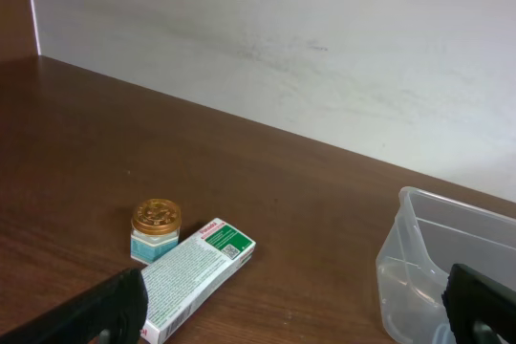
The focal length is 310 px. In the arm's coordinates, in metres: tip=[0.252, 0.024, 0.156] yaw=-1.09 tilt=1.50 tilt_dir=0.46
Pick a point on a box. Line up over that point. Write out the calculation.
Box: at (184, 276)
Where the gripper would land: below the picture
Error right in the picture ≈ -0.054 m
Error up in the picture ≈ 0.106 m
Picture right, in the arm's axes = (cos(yaw), sin(yaw)) = (cos(-1.09), sin(-1.09)) = (0.462, -0.887)
Picture up, in the arm's axes = (-sin(yaw), cos(yaw)) = (0.887, 0.462)
Move = error right * picture right + error up * picture up = -0.054 * (0.462, -0.887) + 0.106 * (0.887, 0.462) = (0.069, 0.097) m
Target = tip + move = (0.252, 0.024) + (0.069, 0.097) = (0.321, 0.121) m
Length of the move = sqrt(0.069^2 + 0.097^2) = 0.119 m
Lined up before moving (within 0.02 m)? 0.119 >= 0.02, so no
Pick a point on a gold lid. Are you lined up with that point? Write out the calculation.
Gold lid: at (157, 215)
Where the gripper would land: below the picture
Error right in the picture ≈ -0.092 m
Error up in the picture ≈ 0.145 m
Picture right, in the arm's axes = (cos(yaw), sin(yaw)) = (cos(-1.09), sin(-1.09)) = (0.462, -0.887)
Picture up, in the arm's axes = (-sin(yaw), cos(yaw)) = (0.887, 0.462)
Move = error right * picture right + error up * picture up = -0.092 * (0.462, -0.887) + 0.145 * (0.887, 0.462) = (0.086, 0.149) m
Target = tip + move = (0.252, 0.024) + (0.086, 0.149) = (0.338, 0.173) m
Length of the move = sqrt(0.086^2 + 0.149^2) = 0.172 m
Lined up (within 0.02 m)? 0.172 >= 0.02, so no
